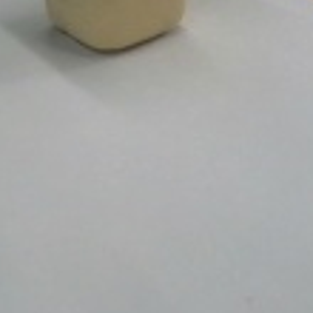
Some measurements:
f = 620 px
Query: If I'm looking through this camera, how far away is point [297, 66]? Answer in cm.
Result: It's roughly 41.0 cm from the lens.
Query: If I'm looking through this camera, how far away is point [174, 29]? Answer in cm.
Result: It's roughly 45.6 cm from the lens.
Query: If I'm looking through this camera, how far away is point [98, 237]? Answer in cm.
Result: It's roughly 28.0 cm from the lens.
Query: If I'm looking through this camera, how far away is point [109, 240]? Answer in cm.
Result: It's roughly 27.9 cm from the lens.
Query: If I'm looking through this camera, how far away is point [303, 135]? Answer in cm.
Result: It's roughly 34.8 cm from the lens.
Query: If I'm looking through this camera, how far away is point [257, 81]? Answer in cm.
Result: It's roughly 39.7 cm from the lens.
